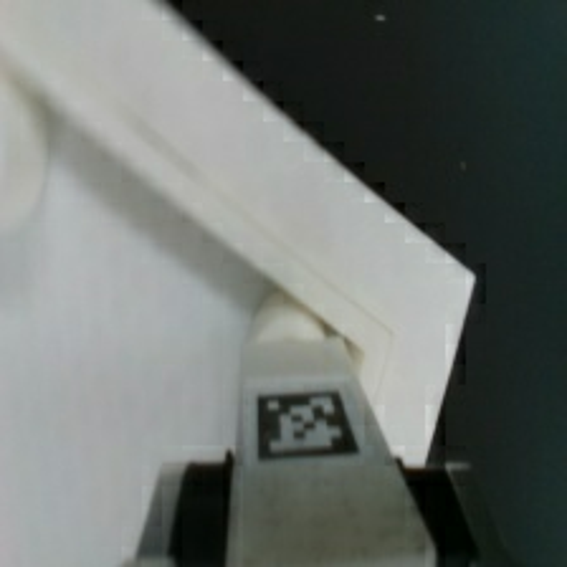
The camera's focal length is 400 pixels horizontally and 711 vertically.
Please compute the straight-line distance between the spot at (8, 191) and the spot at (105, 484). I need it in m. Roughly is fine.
0.07 m
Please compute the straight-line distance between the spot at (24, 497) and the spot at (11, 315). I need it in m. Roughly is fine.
0.04 m
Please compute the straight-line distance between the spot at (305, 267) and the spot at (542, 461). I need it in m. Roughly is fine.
0.12 m
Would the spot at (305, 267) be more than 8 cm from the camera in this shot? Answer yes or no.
yes
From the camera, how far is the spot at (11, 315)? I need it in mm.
150 mm
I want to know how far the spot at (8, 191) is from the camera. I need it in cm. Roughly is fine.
14 cm
